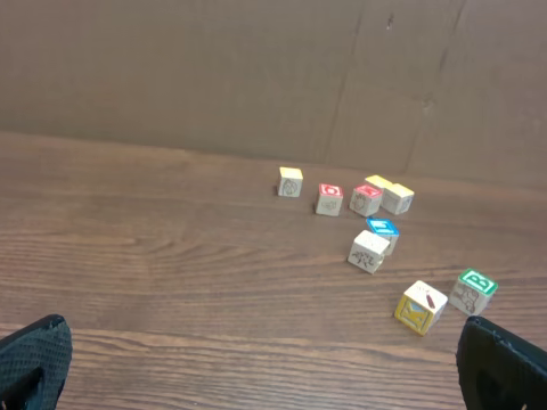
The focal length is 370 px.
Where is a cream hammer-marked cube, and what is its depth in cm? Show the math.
Position in the image: (369, 245)
Edge pixels: (360, 268), (375, 235)
Apparent size = sqrt((375 - 360)**2 + (268 - 235)**2) = 36 px
Real size ~ 3.9 cm
Depth = focal length * real size / apparent size = 370 * 3.9 / 36 = 40.1 cm
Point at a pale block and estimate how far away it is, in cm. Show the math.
Position in the image: (329, 201)
Edge pixels: (327, 214), (332, 186)
Apparent size = sqrt((332 - 327)**2 + (214 - 186)**2) = 28 px
Real size ~ 3.7 cm
Depth = focal length * real size / apparent size = 370 * 3.7 / 28 = 48.9 cm
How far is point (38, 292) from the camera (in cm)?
31.1
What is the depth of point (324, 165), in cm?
63.1
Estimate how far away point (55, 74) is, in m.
0.56
